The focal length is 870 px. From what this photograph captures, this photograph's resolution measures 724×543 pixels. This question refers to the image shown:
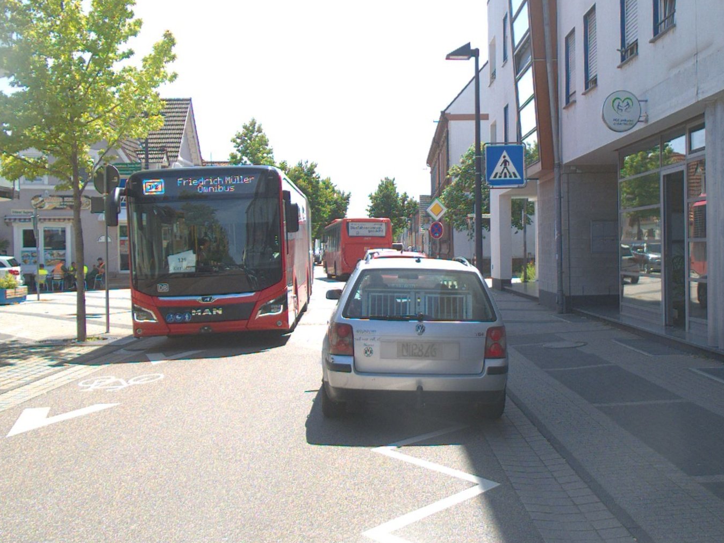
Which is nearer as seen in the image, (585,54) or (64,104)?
(64,104)

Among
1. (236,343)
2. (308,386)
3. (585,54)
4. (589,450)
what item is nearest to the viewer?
(589,450)

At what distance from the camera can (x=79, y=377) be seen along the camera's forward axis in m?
11.8

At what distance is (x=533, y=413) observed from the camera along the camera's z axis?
8166 mm

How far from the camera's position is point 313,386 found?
10280mm

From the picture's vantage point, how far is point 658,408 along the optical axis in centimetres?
810

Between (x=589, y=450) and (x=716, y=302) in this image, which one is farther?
(x=716, y=302)

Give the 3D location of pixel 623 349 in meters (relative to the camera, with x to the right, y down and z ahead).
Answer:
(3.80, 1.08, 12.41)

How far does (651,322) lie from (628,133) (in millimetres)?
3072

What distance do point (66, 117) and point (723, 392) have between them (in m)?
11.3

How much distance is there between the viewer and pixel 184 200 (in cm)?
1459

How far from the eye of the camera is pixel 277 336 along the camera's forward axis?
15925mm

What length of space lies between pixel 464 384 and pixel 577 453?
3.66 ft

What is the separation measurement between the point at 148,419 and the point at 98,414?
2.11ft

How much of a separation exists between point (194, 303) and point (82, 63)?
15.6 feet

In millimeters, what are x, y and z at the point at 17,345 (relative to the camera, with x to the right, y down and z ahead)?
(-6133, 1258, 16022)

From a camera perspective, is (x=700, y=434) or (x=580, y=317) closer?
(x=700, y=434)

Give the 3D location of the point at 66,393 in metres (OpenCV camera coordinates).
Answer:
(-3.46, 1.36, 10.51)

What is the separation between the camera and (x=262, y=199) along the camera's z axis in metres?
14.7

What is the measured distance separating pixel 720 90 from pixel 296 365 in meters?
6.44

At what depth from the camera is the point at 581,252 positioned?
753 inches

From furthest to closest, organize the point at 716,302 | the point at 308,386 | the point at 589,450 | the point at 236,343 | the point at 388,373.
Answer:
the point at 236,343, the point at 716,302, the point at 308,386, the point at 388,373, the point at 589,450

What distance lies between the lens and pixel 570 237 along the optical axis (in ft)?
62.7
